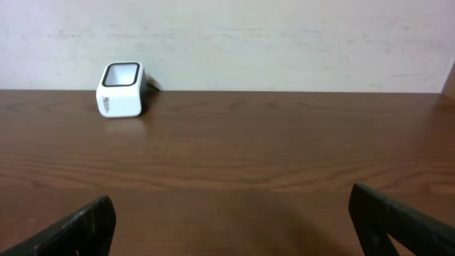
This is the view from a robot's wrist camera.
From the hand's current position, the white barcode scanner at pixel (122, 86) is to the left.
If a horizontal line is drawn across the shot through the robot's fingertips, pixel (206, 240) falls below it.
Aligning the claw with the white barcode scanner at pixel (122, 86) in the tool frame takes 211 millimetres left and 47 millimetres down.
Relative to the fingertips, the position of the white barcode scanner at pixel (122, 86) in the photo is higher.
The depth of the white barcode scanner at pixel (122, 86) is 466 millimetres.
